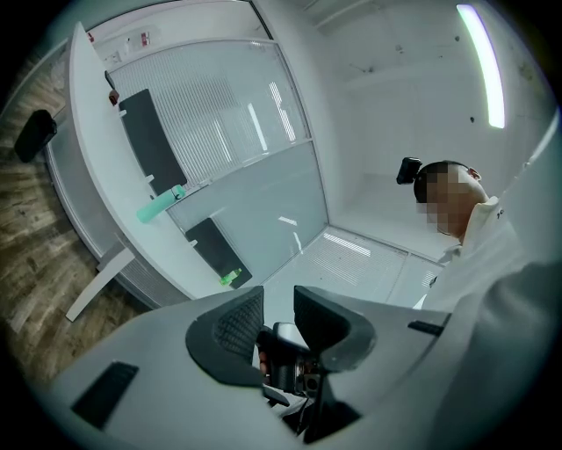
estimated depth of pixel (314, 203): 1.7m.
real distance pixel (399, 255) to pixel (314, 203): 1.2m.
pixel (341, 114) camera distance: 1.5m.
